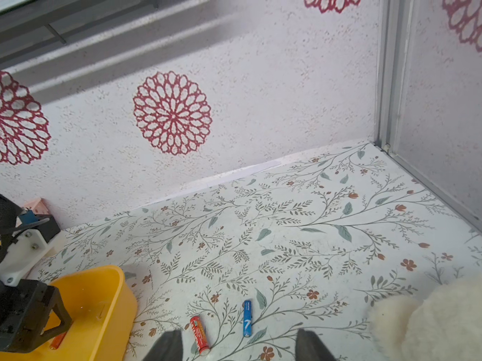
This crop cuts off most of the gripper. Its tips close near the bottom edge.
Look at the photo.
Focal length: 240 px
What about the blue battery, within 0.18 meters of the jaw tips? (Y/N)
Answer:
N
